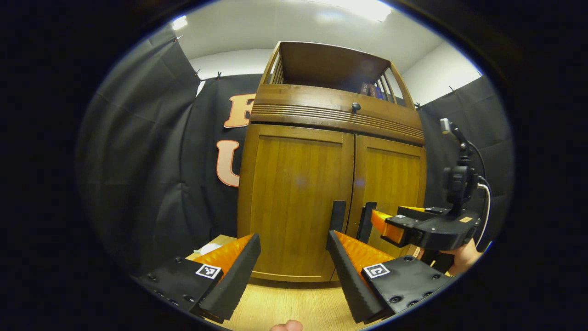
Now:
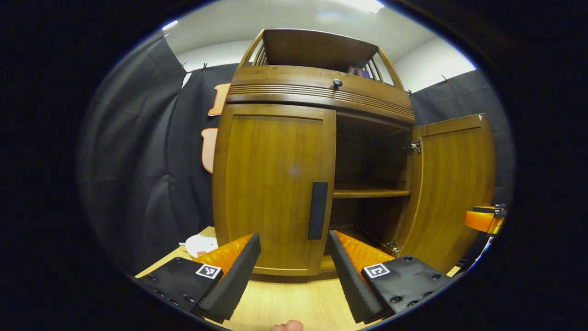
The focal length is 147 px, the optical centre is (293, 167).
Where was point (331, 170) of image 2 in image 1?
[349, 191]
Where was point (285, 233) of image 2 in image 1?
[304, 245]
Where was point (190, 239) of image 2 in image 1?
[204, 247]
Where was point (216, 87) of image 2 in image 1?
[231, 98]
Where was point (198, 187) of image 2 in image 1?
[211, 196]
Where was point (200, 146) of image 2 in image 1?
[215, 157]
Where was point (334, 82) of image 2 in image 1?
[353, 106]
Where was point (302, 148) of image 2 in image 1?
[324, 169]
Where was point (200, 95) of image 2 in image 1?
[214, 105]
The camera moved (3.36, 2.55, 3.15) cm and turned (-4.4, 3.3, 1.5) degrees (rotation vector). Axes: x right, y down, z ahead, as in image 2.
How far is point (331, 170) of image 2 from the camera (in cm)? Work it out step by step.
In image 1: (349, 191)
Lens distortion: small
Without the rotation = (349, 191) rotated by (4.4, -3.3, -1.5) degrees = (339, 178)
Disparity in x = 339 - 331 = 8 px, too small to triangulate
Depth by eye ≈ 32.5 cm
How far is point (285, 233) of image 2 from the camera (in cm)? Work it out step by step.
In image 1: (304, 245)
Lens distortion: too large to triangulate
Depth by eye ≈ 32.6 cm
